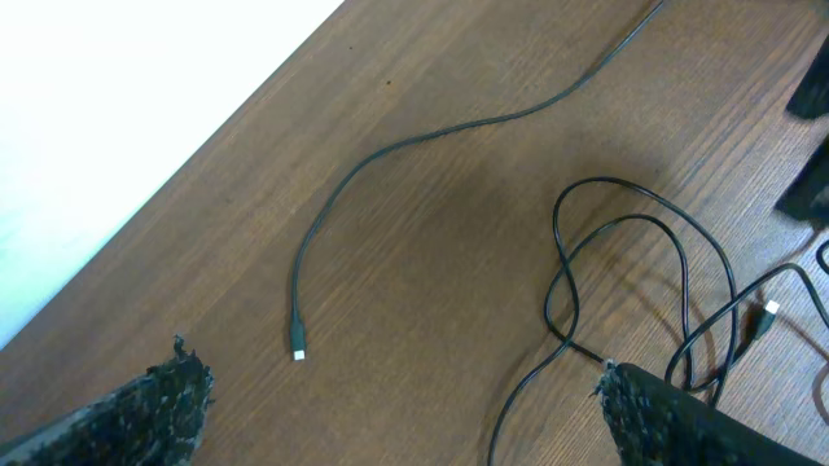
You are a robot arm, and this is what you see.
how far is the hand from the metal-tipped plug at 298,350 at the finger tips
I need it in mm. Return JSON.
Answer:
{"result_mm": 272}
